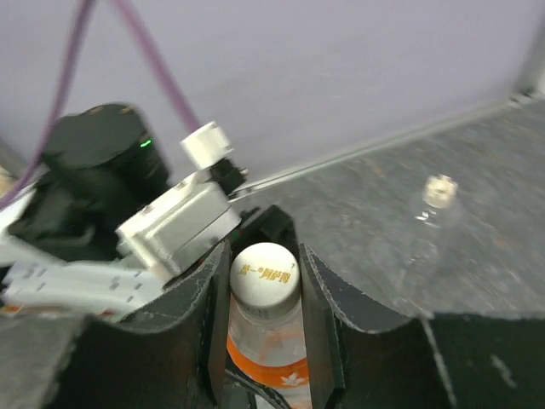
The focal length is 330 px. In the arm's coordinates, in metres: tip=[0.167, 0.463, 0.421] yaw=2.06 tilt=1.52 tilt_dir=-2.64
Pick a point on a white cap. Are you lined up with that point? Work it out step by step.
White cap: at (266, 277)
Going straight down, the gripper lands at: (326, 390)
Gap right in the image ≈ 0.005 m (as if seen from straight overhead; perspective puts the point's pixel left of the landing spot)
Gap up in the image ≈ -0.024 m (as if seen from straight overhead; perspective puts the point's pixel above the landing spot)
Image right, in the arm's axes = (cos(yaw), sin(yaw)) = (cos(2.06), sin(2.06)) = (-0.470, 0.883)
Image up, in the arm's axes = (-sin(yaw), cos(yaw)) = (-0.883, -0.470)
Move = gap right × image right + gap up × image up = 0.005 × (-0.470, 0.883) + (-0.024) × (-0.883, -0.470) = (0.019, 0.016) m
New position = tip + move = (0.167, 0.463) + (0.019, 0.016) = (0.186, 0.479) m
Distance to move = √(0.019² + 0.016²) = 0.025 m
Lined up (within 0.02 m)? 0.025 ≥ 0.02, so no
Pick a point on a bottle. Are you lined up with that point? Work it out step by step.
Bottle: at (436, 209)
Going straight down, the gripper lands at: (326, 390)
Gap right in the image ≈ 0.168 m
Gap up in the image ≈ 0.173 m
Image right, in the arm's axes = (cos(yaw), sin(yaw)) = (cos(2.06), sin(2.06)) = (-0.470, 0.883)
Image up, in the arm's axes = (-sin(yaw), cos(yaw)) = (-0.883, -0.470)
Move = gap right × image right + gap up × image up = 0.168 × (-0.470, 0.883) + 0.173 × (-0.883, -0.470) = (-0.232, 0.067) m
New position = tip + move = (0.167, 0.463) + (-0.232, 0.067) = (-0.065, 0.530) m
Distance to move = √((-0.232)² + 0.067²) = 0.241 m
Lined up (within 0.02 m)? 0.241 ≥ 0.02, so no
